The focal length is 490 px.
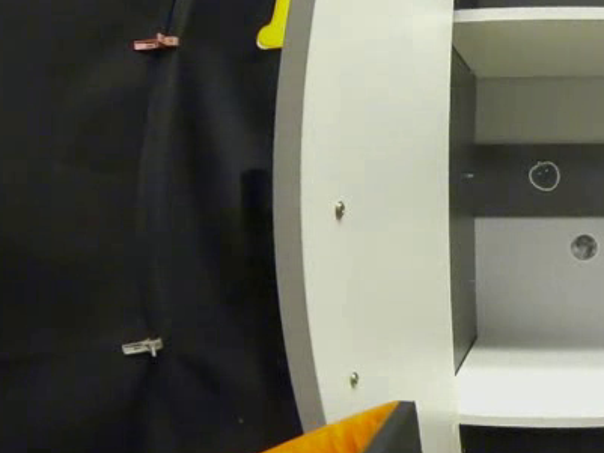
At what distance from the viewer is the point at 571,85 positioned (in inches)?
23.68

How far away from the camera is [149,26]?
3.325 ft

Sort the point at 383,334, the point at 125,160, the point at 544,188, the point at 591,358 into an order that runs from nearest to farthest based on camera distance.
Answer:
the point at 383,334, the point at 591,358, the point at 544,188, the point at 125,160

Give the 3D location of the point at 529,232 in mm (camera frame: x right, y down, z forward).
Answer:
(335, 14, 657)

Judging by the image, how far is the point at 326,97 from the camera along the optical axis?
217 millimetres

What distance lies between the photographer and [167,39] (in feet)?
3.414

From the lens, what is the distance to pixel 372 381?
0.269 meters

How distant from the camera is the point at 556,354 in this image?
58.2 cm

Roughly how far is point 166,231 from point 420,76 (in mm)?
863

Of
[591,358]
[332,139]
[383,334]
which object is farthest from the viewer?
[591,358]

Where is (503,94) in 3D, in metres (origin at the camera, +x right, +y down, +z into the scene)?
(0.296, -0.230, 0.655)

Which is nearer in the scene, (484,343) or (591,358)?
(591,358)

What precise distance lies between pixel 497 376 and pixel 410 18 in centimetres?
47.1

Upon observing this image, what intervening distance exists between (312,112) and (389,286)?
14.4 cm

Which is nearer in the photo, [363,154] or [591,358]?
[363,154]

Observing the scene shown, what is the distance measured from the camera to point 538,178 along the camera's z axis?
0.642m

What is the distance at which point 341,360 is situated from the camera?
234mm

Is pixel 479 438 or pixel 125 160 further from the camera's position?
pixel 125 160

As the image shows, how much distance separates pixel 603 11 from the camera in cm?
36.0

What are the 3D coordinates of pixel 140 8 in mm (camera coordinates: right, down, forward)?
(-431, -518, 978)

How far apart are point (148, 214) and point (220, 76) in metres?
0.377

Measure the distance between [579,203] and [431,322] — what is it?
0.395 meters

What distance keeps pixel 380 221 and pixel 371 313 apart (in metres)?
0.062
